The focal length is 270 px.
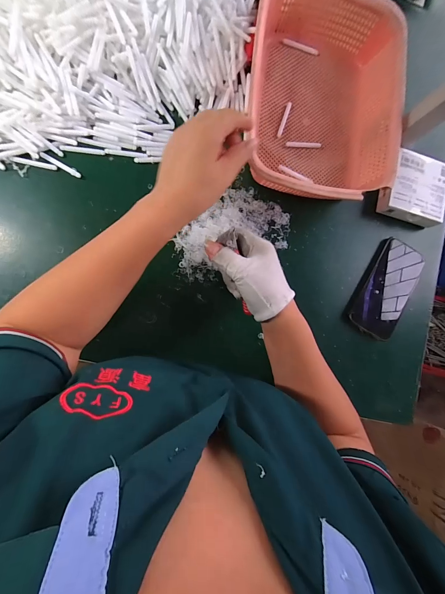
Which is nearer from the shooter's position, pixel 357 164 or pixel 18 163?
pixel 18 163

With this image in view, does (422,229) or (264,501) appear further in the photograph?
(422,229)

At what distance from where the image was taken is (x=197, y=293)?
1.304 ft

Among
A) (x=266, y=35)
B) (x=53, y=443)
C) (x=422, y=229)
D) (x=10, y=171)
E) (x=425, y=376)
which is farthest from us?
(x=425, y=376)

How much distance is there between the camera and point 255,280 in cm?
29.6

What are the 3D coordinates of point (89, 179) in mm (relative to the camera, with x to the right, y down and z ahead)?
(-189, -167, 382)

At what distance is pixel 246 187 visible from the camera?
418 millimetres

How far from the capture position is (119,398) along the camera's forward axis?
0.682 feet

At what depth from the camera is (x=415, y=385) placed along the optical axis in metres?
0.441

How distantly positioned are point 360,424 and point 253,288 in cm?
23.4

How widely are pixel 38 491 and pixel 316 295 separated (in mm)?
399

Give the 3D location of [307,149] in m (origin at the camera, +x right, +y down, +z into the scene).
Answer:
(0.136, -0.236, 0.431)

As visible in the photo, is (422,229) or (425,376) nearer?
(422,229)

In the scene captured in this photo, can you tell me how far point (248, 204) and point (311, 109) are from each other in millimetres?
196

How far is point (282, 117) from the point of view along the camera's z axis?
1.396ft

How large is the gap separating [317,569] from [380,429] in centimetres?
81.5

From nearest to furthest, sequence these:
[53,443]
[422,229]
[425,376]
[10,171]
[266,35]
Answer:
1. [53,443]
2. [10,171]
3. [266,35]
4. [422,229]
5. [425,376]

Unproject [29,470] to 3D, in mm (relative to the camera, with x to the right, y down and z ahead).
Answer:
(-107, 96, 149)

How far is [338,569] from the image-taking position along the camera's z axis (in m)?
0.142

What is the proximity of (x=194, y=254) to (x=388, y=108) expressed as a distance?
34.7 cm

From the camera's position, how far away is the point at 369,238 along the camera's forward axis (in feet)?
1.457

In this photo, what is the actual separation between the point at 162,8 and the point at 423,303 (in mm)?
573

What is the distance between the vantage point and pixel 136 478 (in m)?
0.148
